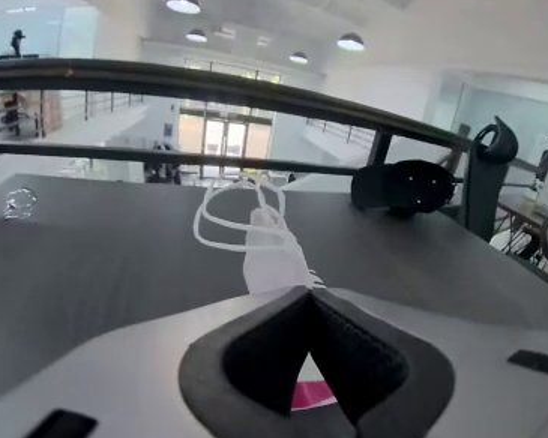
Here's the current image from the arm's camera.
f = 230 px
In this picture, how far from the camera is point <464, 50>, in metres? 2.371 m, roughly.
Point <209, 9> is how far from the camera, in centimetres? Looks like 418.2 cm.
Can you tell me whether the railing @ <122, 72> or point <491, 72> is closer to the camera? The railing @ <122, 72>.
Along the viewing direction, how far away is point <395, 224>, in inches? Depth: 21.0 in.
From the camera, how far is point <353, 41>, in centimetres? 331.2 cm from the camera.
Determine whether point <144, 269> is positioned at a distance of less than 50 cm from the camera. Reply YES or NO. YES.
